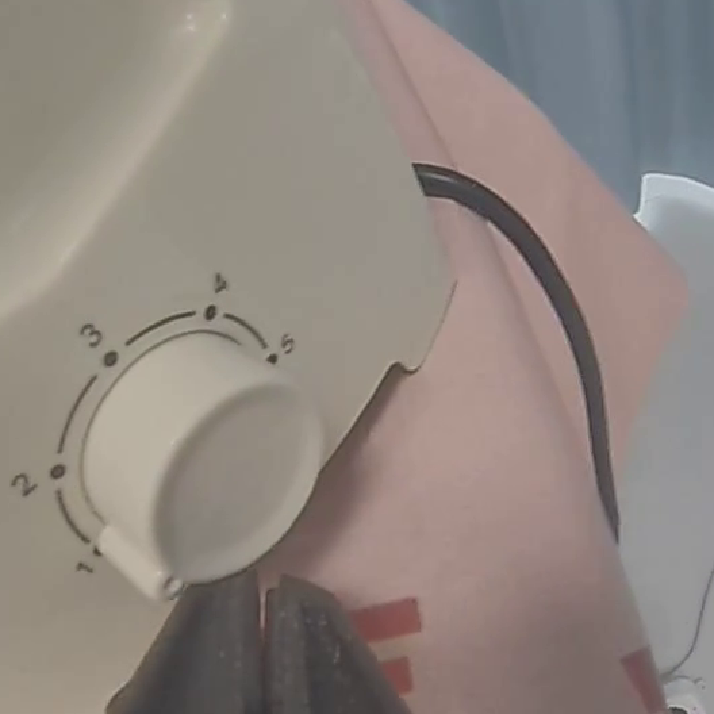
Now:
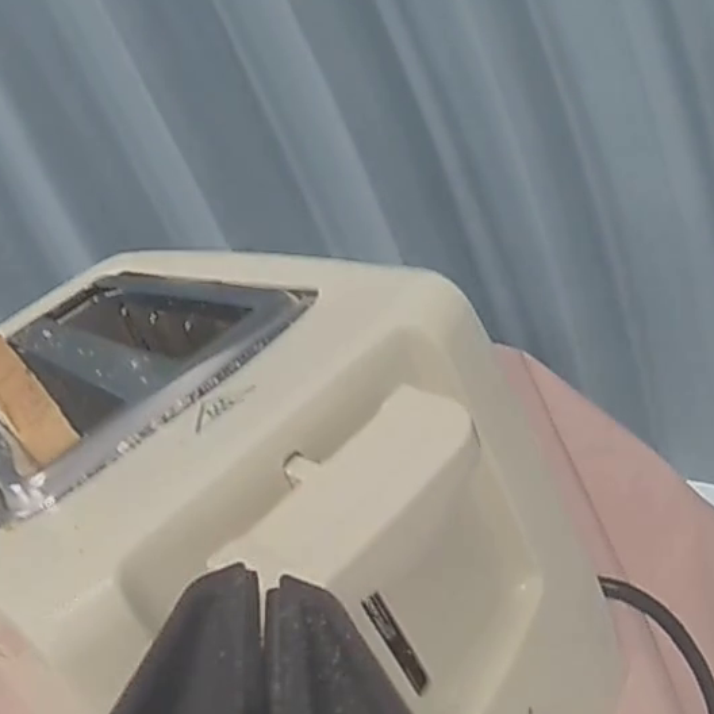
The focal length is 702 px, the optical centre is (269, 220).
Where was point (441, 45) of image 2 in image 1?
out of view
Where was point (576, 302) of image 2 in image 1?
[453, 8]
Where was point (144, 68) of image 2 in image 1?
out of view
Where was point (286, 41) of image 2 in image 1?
out of view
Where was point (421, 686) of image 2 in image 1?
out of view
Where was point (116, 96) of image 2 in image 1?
out of view
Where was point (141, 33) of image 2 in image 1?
out of view
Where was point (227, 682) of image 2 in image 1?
on the gripper
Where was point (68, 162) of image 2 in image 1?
out of view
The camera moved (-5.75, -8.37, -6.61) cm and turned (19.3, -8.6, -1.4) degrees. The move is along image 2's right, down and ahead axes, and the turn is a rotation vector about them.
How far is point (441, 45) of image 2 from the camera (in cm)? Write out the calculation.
In image 1: out of view, so can't triangulate
Depth ≈ 83.6 cm
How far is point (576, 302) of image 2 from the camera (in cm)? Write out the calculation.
In image 1: (453, 8)
Lens distortion: too large to triangulate
Depth ≈ 92.1 cm
